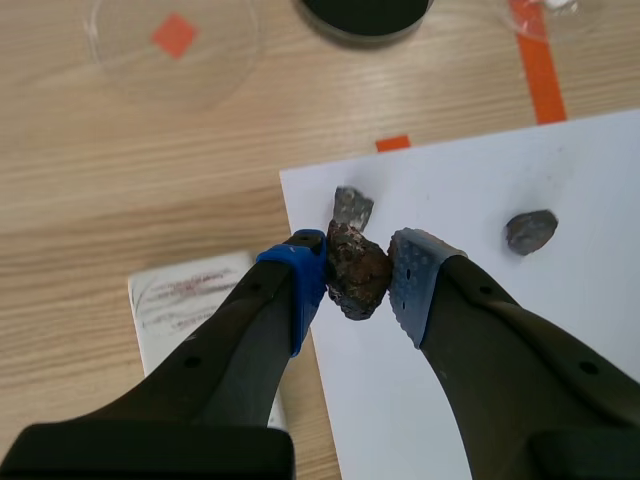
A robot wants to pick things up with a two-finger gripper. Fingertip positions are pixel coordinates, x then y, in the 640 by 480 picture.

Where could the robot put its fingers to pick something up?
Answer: [[518, 195], [534, 272]]

